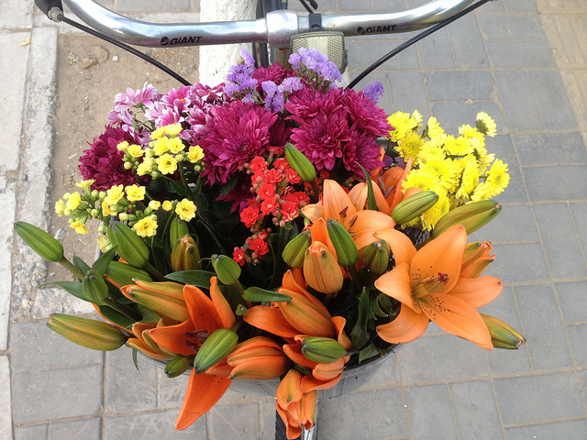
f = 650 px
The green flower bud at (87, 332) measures 2.8 cm across.
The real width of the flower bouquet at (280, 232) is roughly 49.3 cm.
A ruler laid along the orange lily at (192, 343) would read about 14.8 cm.
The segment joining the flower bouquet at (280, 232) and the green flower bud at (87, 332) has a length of 22.0 cm.
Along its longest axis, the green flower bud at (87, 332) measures 7.9 cm.
